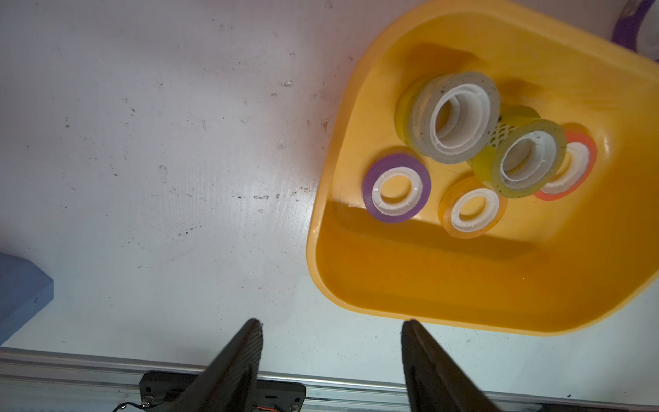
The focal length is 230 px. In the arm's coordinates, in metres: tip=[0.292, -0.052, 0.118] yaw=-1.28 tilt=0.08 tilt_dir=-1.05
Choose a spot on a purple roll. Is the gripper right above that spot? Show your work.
Purple roll: at (394, 165)
Spot straight below the gripper: (323, 259)
Gap right in the picture ≈ 0.056 m
Gap up in the picture ≈ 0.037 m
Picture right, in the arm's axes = (cos(yaw), sin(yaw)) = (cos(-1.28), sin(-1.28)) = (0.287, -0.958)
Picture up, in the arm's axes = (-sin(yaw), cos(yaw)) = (0.958, 0.287)
Move = gap right · picture right + gap up · picture up = 0.056 · (0.287, -0.958) + 0.037 · (0.958, 0.287) = (0.052, -0.043) m
New position = tip + move = (0.292, -0.052) + (0.052, -0.043) = (0.344, -0.095) m
Length of the move = √(0.052² + (-0.043)²) = 0.067 m
Lined up (within 0.02 m)? 0.067 ≥ 0.02, so no
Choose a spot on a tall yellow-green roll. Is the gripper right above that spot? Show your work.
Tall yellow-green roll: at (518, 162)
Spot straight below the gripper: (323, 259)
Gap right in the picture ≈ 0.137 m
Gap up in the picture ≈ 0.042 m
Picture right, in the arm's axes = (cos(yaw), sin(yaw)) = (cos(-1.28), sin(-1.28)) = (0.287, -0.958)
Picture up, in the arm's axes = (-sin(yaw), cos(yaw)) = (0.958, 0.287)
Move = gap right · picture right + gap up · picture up = 0.137 · (0.287, -0.958) + 0.042 · (0.958, 0.287) = (0.080, -0.119) m
New position = tip + move = (0.292, -0.052) + (0.080, -0.119) = (0.372, -0.171) m
Length of the move = √(0.080² + (-0.119)²) = 0.143 m
Lined up (within 0.02 m)? 0.143 ≥ 0.02, so no
